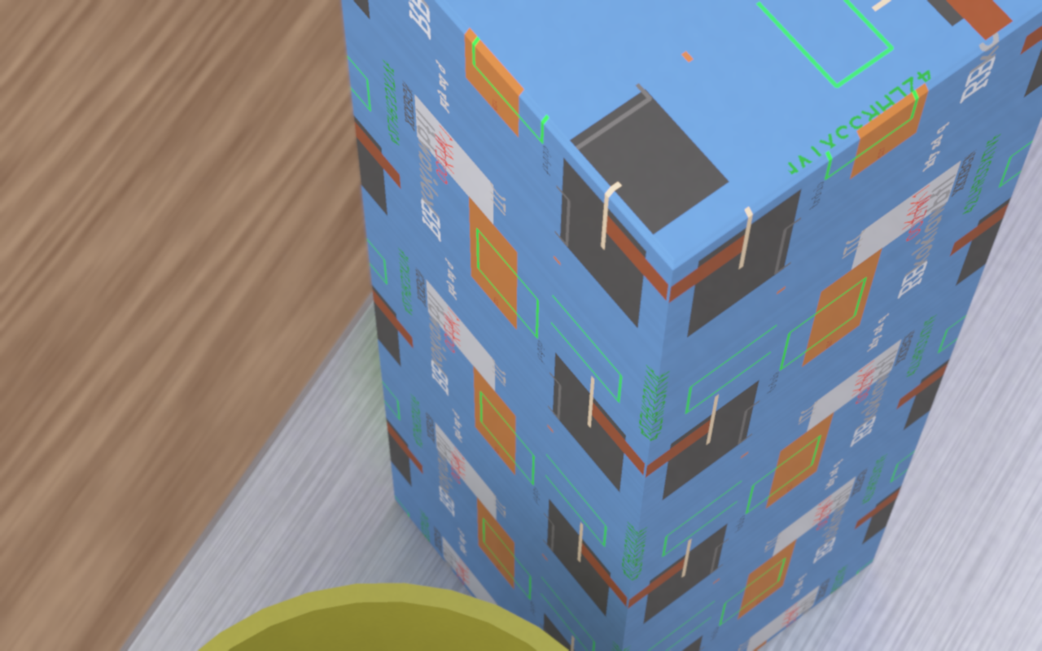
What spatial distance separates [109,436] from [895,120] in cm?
115.2

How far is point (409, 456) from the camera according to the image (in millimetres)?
481

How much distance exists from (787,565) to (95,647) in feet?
3.16

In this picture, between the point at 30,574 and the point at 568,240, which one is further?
the point at 30,574

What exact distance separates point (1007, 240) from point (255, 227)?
974 mm

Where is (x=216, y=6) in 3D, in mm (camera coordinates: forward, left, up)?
(1544, 181, 189)

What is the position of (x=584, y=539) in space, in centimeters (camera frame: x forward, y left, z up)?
(40.8, -1.0, -3.3)

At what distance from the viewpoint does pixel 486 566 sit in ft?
1.58

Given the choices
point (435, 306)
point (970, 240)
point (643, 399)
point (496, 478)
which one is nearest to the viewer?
point (643, 399)

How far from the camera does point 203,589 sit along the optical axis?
50.9cm

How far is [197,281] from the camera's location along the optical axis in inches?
57.78

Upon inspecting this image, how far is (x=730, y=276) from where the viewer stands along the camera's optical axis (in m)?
0.32

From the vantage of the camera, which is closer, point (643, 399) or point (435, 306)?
point (643, 399)

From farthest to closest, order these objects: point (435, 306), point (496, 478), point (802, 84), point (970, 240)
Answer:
point (496, 478)
point (435, 306)
point (970, 240)
point (802, 84)

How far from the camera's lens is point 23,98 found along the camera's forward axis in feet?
4.98

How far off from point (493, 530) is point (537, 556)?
0.062 feet

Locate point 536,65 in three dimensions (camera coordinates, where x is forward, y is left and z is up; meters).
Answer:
(0.311, -0.002, 0.031)

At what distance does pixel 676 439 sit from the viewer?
1.164 feet

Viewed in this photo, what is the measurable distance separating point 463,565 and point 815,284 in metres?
0.17

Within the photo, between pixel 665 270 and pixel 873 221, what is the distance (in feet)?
0.15

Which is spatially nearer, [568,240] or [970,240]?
[568,240]

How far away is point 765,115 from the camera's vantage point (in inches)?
12.13

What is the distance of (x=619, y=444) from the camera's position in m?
0.36
